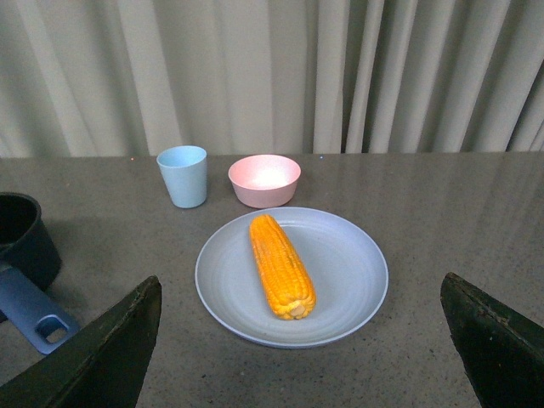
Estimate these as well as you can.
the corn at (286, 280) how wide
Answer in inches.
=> Looks like 1.9in.
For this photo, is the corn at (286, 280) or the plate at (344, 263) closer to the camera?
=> The corn is nearer.
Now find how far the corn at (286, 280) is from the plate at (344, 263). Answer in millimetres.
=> approx 114mm
